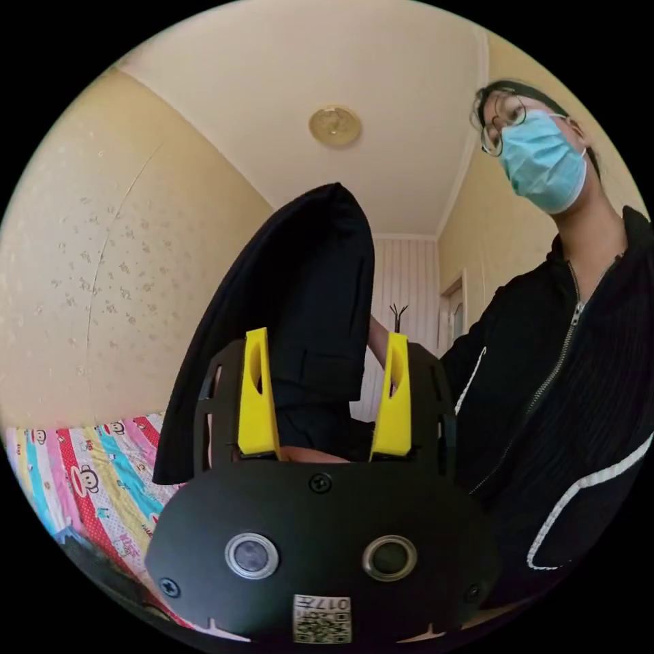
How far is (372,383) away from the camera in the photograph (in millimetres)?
2398
